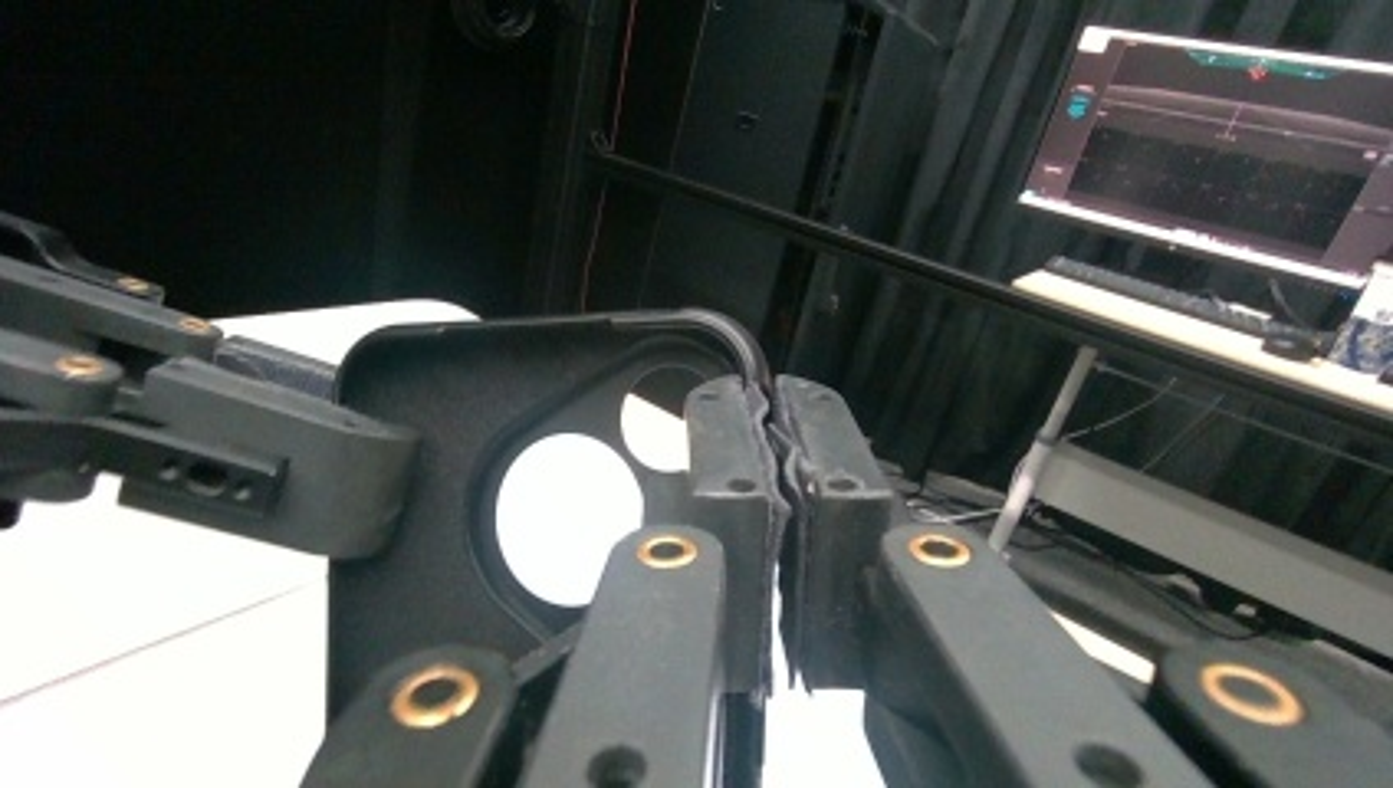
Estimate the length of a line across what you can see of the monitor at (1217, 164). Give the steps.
Real size ≈ 36.2 cm
Endpoints: (1199, 253), (1242, 47)
Apparent size = √((1242 - 1199)² + (253 - 47)²) = 210 px
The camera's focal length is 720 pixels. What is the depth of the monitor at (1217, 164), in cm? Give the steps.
Distance = focal length · real size / apparent size = 720 · 36.2 / 210 = 124.1 cm
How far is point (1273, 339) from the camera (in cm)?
108.3
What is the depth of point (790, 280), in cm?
158.1
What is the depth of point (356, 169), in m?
1.153
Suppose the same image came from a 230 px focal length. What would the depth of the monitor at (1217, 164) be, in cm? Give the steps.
Distance = focal length · real size / apparent size = 230 · 36.2 / 210 = 39.6 cm
